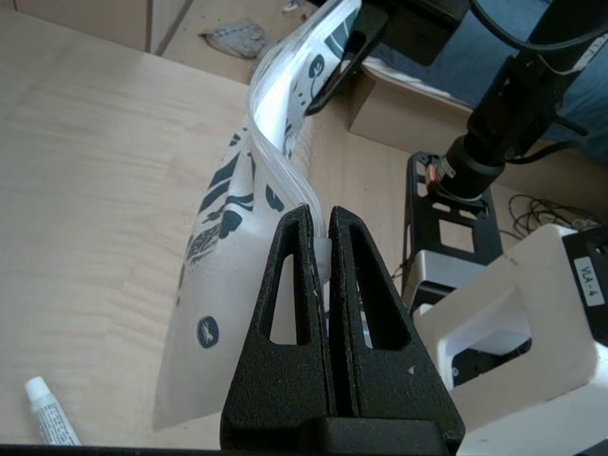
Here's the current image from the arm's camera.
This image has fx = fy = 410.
The actual distance between the point at [550, 369] and the point at [152, 171] is close to 34.9 centimetres.
The photo places the point at [152, 171] at a depth of 33.8 centimetres.
The vector from the point at [496, 273] to the point at [342, 175] has a length of 117.4 centimetres.
The distance between the camera and the point at [550, 369] comes out to 31.5 centimetres.
The point at [121, 380] lies at roughly 23.9 centimetres from the camera.
The photo places the point at [354, 125] at a depth of 168.4 centimetres.
A string stretched from the point at [121, 380] to the point at [474, 348] would measure 46.2 centimetres.
Along the camera's viewing axis, the point at [496, 273] is 41.0 centimetres out.
